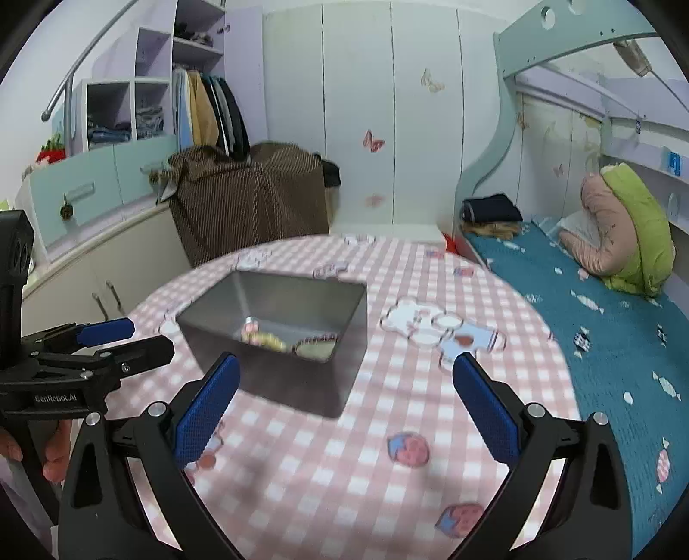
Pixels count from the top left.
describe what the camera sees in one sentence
A bedroom with a pink checkered table holding an open grey box, a bed with a teal sheet on the right, cabinets and clothes at the back left, and black grippers with blue pads in the foreground.
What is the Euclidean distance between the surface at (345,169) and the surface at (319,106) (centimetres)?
41.4
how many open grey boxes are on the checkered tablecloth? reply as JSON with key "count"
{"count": 1}
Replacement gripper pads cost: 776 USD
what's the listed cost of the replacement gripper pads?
776 USD
